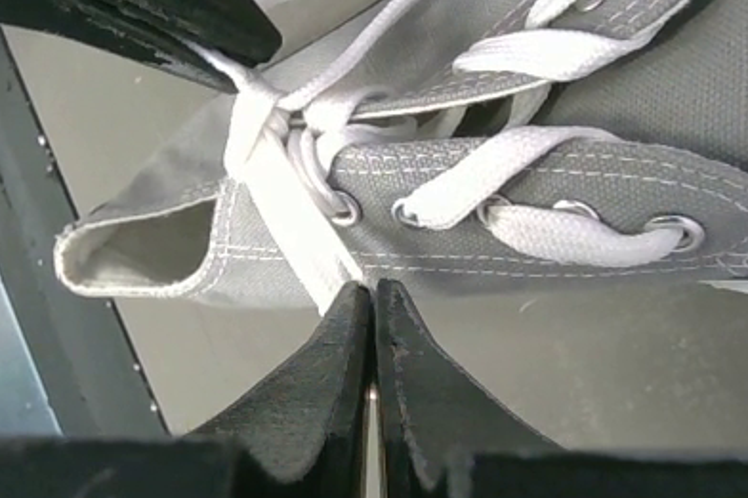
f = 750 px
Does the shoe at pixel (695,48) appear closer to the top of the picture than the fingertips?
yes

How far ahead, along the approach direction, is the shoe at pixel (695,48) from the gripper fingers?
1.1 centimeters

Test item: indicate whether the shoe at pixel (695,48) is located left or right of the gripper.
right

